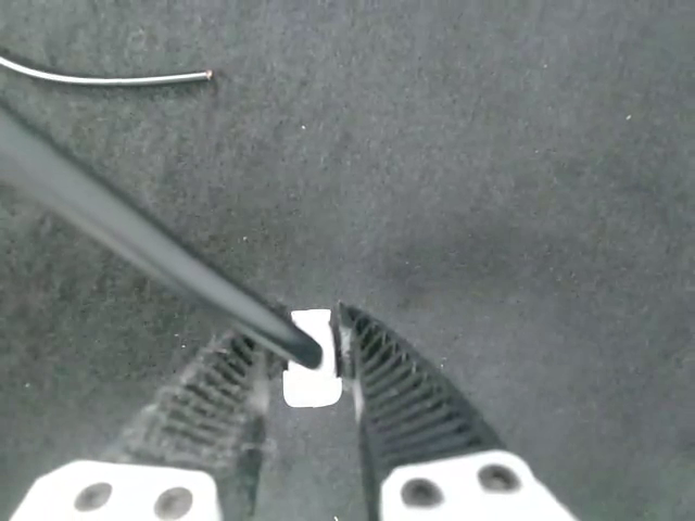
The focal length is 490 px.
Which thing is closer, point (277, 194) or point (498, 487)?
point (498, 487)

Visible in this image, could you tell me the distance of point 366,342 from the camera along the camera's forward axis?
11.4 cm

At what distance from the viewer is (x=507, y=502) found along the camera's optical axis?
7.3 cm

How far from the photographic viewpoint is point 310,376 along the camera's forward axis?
11.9cm

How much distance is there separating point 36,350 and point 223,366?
0.356ft

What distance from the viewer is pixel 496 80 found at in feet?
0.550

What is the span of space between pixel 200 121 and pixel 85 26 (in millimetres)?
44

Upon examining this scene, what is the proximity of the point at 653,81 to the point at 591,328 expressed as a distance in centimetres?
9.1

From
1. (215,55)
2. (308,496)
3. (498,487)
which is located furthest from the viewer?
(308,496)

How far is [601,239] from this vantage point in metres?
0.182

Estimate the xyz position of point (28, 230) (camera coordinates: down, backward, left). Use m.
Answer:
(-0.007, -0.164, 0.104)

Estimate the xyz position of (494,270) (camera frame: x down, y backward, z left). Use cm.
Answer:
(0.7, -18.1, -5.6)

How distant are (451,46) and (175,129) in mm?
95

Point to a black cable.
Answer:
[121,232]

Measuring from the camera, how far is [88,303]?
0.560 feet

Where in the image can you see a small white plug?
(313, 382)

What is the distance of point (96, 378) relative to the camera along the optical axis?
17.6 cm

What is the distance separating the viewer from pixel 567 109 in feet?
0.563
